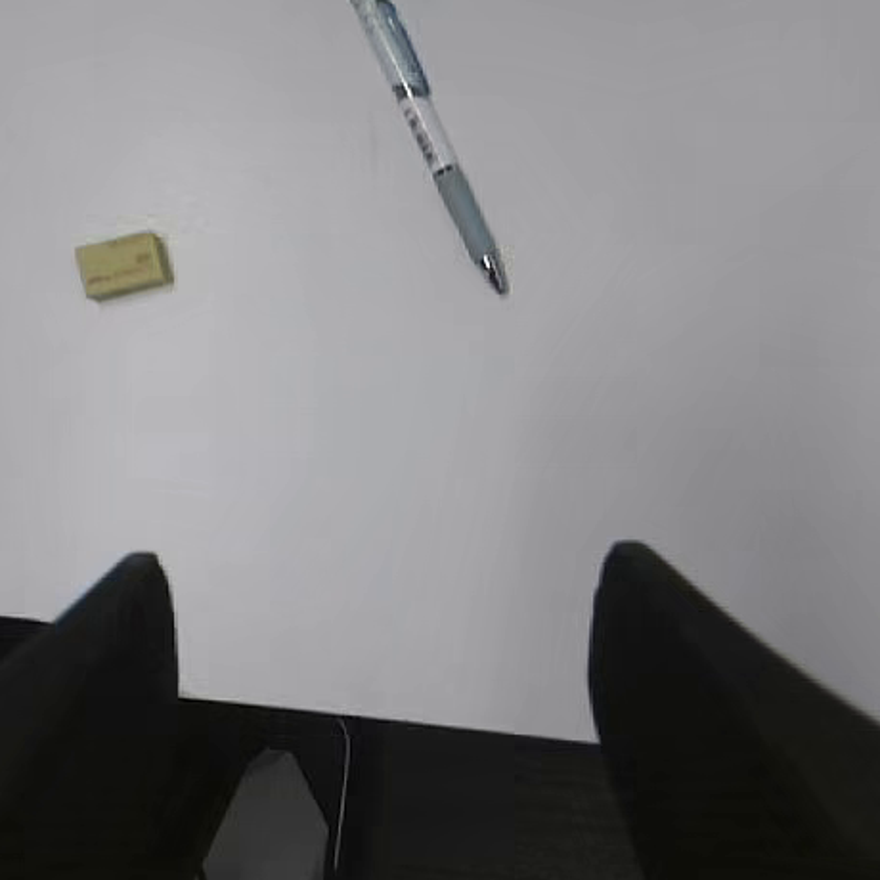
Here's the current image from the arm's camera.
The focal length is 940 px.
(1) How close are the fingertips to the eraser at x=121, y=266, distance-wise?
[A] 5 centimeters
[B] 29 centimeters
[C] 16 centimeters
[D] 9 centimeters
Solution: [B] 29 centimeters
